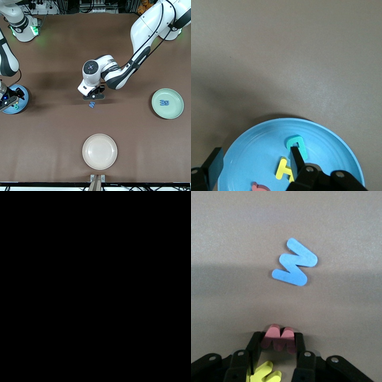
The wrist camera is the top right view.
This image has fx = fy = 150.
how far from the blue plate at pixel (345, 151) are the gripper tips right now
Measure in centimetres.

12.1

